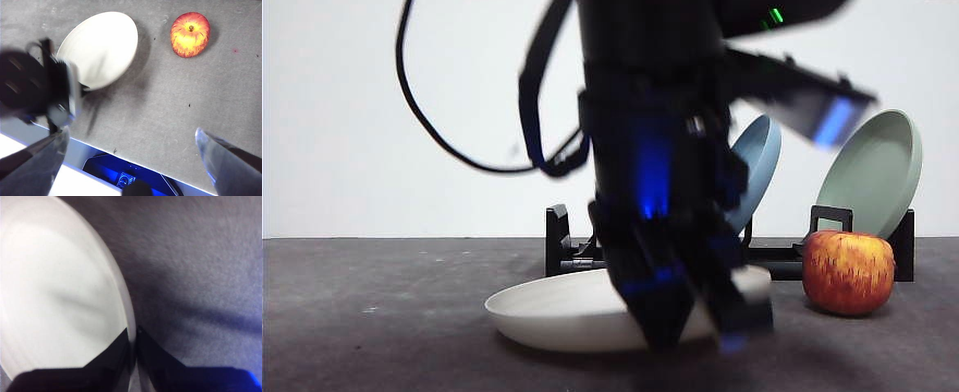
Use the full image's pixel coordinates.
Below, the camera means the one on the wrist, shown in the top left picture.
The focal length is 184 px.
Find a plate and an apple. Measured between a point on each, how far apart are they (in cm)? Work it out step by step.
Plate: at (102, 46), depth ≈ 43.0 cm
Apple: at (190, 34), depth ≈ 30.8 cm
Gap across the image ≈ 16.7 cm
Depth gap = 43.0 - 30.8 = 12.2 cm
Distance = sqrt(gap across the image^2 + depth gap^2) = sqrt(16.7^2 + 12.2^2) = 20.7 cm
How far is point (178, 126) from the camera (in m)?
0.331
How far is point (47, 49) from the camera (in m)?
0.252
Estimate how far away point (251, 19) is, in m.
0.353
